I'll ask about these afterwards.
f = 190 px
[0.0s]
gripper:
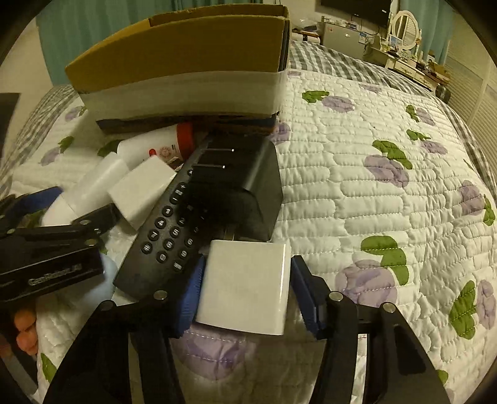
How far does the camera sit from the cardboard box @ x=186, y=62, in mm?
101

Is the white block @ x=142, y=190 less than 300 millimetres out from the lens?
yes

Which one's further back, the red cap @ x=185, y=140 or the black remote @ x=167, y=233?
red cap

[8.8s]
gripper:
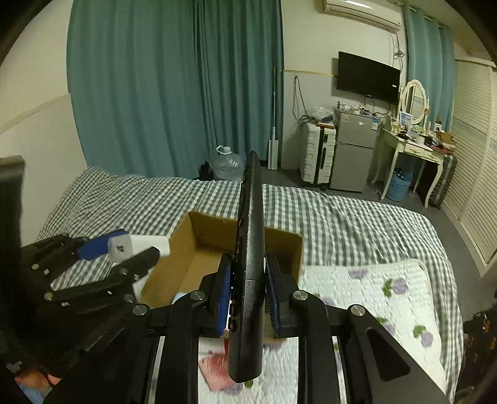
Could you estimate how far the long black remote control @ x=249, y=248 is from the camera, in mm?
111

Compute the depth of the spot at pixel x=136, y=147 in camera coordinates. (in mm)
1150

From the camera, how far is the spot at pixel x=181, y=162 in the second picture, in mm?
1757

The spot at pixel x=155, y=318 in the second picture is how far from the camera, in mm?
66

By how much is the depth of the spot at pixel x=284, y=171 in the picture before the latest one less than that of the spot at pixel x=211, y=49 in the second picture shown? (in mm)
1418

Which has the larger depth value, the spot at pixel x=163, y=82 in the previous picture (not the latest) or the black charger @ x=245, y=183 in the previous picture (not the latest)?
spot at pixel x=163, y=82 in the previous picture (not the latest)

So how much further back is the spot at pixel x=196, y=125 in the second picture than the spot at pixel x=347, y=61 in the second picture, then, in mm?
666

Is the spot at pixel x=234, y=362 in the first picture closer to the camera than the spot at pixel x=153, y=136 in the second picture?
yes

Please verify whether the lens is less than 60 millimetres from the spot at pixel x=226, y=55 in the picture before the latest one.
no

